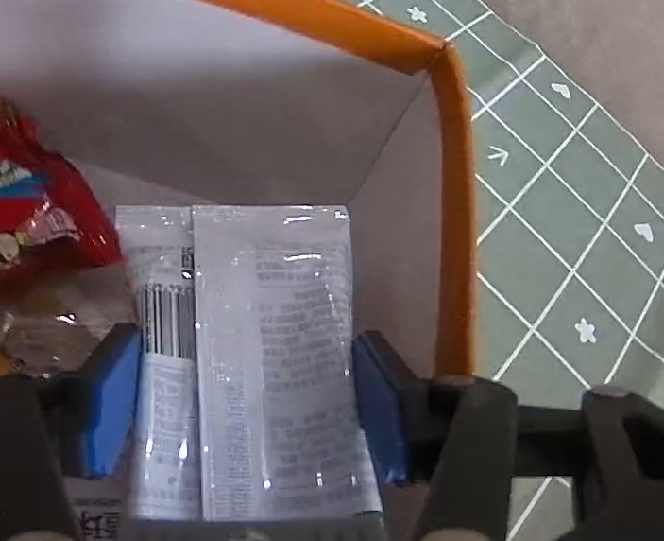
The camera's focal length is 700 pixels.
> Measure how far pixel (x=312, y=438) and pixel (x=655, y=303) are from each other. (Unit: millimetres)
294
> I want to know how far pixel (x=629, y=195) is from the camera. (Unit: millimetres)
402
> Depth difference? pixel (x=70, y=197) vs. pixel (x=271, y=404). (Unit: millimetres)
91
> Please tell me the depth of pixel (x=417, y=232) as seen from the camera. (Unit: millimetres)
202
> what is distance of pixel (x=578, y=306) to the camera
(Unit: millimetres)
341
